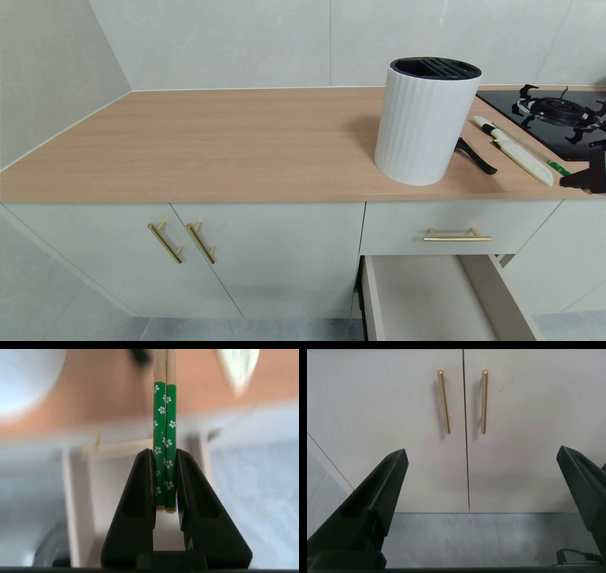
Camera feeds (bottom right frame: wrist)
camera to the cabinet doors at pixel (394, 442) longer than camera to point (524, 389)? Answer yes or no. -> Yes
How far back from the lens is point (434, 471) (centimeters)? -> Around 60.5 centimeters.
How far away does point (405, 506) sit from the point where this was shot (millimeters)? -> Depth: 774 millimeters.
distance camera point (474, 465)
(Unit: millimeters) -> About 584 millimeters.
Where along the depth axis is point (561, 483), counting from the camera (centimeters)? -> About 62.3 centimeters.
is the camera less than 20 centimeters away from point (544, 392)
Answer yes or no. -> No
